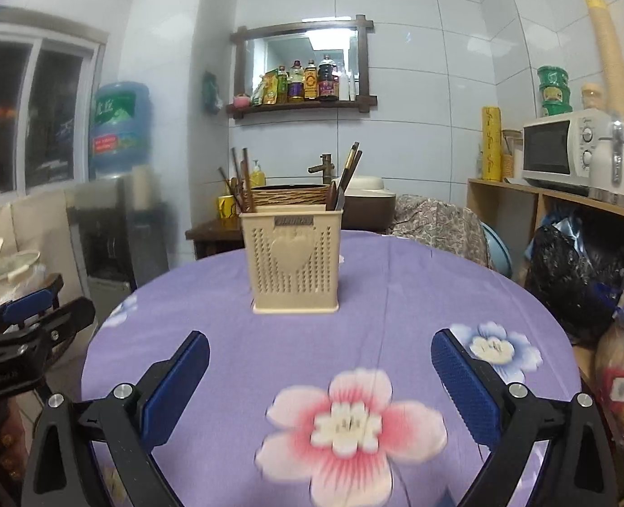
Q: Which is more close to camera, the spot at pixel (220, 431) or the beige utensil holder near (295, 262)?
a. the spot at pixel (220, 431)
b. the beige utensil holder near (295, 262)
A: a
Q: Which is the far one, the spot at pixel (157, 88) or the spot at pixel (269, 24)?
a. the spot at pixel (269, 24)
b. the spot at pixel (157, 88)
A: a
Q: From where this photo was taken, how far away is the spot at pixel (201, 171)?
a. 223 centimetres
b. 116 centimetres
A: b
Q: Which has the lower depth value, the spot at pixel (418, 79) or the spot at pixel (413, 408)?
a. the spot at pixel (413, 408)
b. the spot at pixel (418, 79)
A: a
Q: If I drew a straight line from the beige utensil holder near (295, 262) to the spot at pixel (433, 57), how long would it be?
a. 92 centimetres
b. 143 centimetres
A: b
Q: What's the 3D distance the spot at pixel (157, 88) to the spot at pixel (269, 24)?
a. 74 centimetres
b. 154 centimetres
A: a
